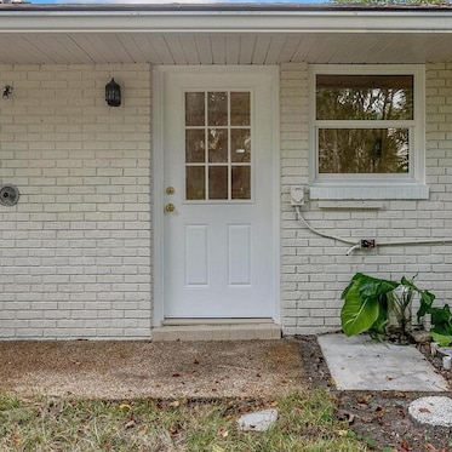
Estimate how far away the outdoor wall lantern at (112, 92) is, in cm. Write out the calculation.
Opposite edges: (113, 78), (113, 107)
Actual span ≈ 22.5 cm
Apparent span = 107 − 78 = 29 px
Focal length ≈ 450 px
Distance from the camera = focal length × actual span ÷ apparent span = 450 × 22.5 ÷ 29 = 349.1 cm
